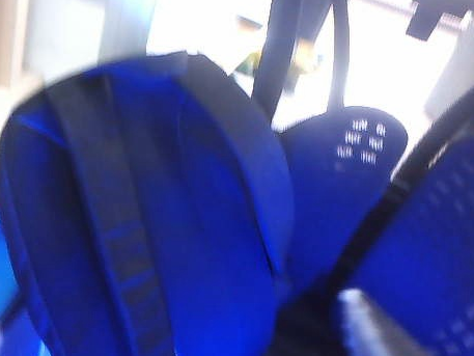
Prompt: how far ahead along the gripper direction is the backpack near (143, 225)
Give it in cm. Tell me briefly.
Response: Around 28.1 cm forward.

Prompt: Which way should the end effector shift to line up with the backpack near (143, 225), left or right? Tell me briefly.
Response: Looks like left.

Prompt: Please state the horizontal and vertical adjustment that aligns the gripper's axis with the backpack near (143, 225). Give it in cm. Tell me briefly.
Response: You'd move 6.0 cm left and 22.7 cm down.

